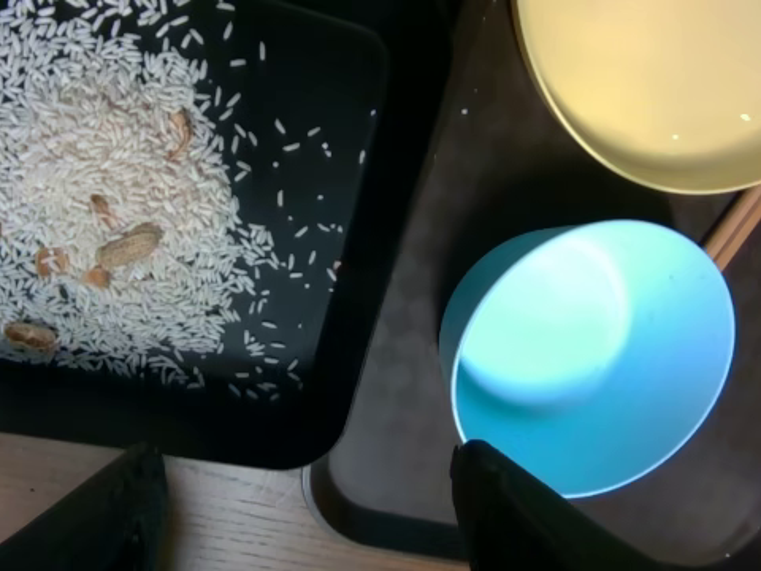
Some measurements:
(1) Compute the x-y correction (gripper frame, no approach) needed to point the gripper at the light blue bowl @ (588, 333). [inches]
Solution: right by 5.4 inches; down by 2.3 inches
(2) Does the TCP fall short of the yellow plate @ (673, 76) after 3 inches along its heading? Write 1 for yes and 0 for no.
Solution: 1
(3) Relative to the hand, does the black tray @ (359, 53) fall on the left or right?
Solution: right
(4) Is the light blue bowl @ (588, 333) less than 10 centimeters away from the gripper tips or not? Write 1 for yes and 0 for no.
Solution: 0
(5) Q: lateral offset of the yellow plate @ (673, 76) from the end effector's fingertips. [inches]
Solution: right by 6.3 inches
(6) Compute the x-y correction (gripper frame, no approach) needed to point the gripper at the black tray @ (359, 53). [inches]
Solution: right by 0.9 inches; up by 2.6 inches
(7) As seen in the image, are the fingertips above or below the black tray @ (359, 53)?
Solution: below
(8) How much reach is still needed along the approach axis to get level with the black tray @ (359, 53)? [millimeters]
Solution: 153 millimeters
